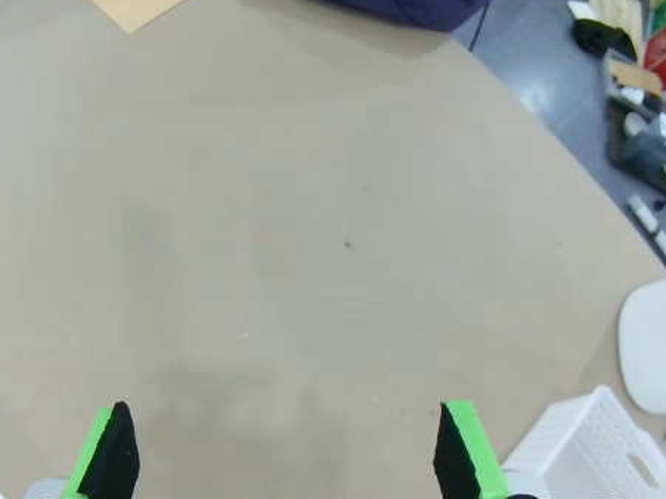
1. What distance is the surface at column 635, row 143 from the camera at?
I'd say 65.6 in.
2. Distance of the surface at column 445, row 3 from the lens?
Estimated at 18.8 in.
3. Depth estimate for the surface at column 31, row 374, please.
The camera is 14.0 in from the surface at column 31, row 374.
4. Straight-line distance, the surface at column 445, row 3 to the surface at column 170, row 397?
Close to 17.0 in.
5. Is the surface at column 11, row 27 at less than 10 in from the camera?
no
6. which of the surface at column 170, row 397 and the surface at column 548, row 71 does the camera see from farther away
I'd go with the surface at column 548, row 71.
